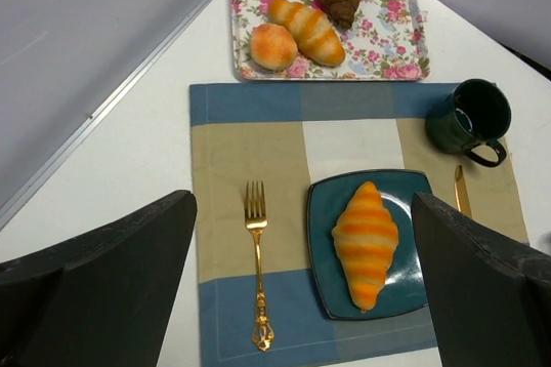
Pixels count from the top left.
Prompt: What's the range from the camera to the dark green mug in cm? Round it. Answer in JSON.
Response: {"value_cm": 60}

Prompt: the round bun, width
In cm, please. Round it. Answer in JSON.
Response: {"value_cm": 6}

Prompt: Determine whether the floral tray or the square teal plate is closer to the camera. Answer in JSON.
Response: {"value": "square teal plate"}

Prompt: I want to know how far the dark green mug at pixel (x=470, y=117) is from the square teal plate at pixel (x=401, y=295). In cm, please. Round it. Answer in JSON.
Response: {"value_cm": 28}

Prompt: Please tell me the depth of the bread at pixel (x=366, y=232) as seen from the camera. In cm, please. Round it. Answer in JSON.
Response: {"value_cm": 48}

